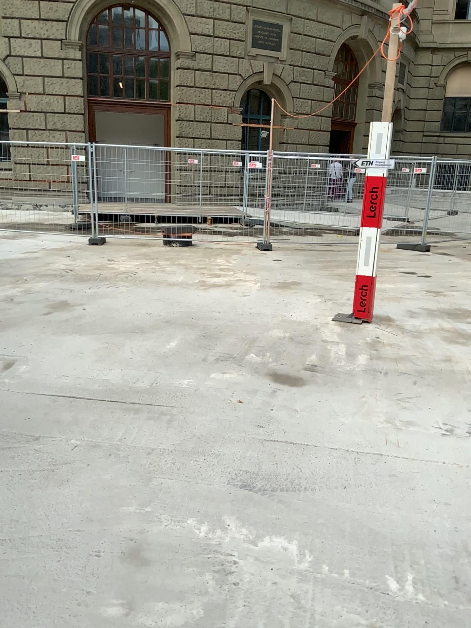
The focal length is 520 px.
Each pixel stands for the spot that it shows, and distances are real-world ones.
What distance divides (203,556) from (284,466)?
0.78 meters

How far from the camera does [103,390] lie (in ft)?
11.6

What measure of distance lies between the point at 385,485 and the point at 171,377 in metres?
1.76

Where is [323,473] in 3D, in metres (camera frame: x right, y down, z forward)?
(0.44, 0.82, 2.66)

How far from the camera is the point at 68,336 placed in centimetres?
457

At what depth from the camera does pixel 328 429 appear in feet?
10.3

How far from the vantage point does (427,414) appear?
11.1ft

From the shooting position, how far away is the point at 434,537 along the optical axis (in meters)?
2.23

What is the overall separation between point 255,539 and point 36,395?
6.24 ft

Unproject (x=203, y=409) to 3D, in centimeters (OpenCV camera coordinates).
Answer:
(-21, 62, 333)

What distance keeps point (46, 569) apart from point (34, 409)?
1406 millimetres

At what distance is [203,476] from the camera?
2594 millimetres

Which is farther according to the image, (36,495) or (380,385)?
(380,385)

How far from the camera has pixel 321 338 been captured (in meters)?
4.90

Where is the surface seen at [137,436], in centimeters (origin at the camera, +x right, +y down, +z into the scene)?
(-56, 70, 294)

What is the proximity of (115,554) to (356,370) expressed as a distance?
259cm

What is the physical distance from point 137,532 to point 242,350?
7.88 ft

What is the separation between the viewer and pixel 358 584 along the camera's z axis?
195 cm

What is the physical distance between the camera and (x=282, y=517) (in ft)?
7.57
